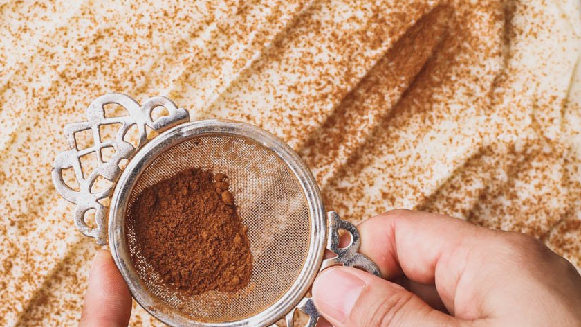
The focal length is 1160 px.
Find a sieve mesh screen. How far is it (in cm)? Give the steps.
Position in the image: (259, 219)
Edges: (229, 321), (234, 137)
Size in the image = sqrt((234 - 229)**2 + (321 - 137)**2) = 184 px
Real size ~ 5.7 cm
Depth = focal length * real size / size in the image = 1160 * 5.7 / 184 = 35.9 cm
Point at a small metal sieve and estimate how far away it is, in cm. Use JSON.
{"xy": [259, 201], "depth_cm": 35.9}
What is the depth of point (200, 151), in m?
0.356
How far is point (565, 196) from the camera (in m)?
0.390
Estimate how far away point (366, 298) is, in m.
0.326
